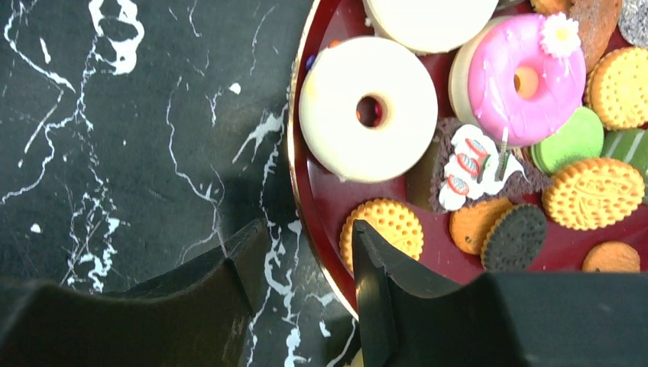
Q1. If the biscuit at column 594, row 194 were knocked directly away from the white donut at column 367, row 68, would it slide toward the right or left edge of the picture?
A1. Right

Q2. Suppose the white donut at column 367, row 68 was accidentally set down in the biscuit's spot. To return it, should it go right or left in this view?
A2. Left

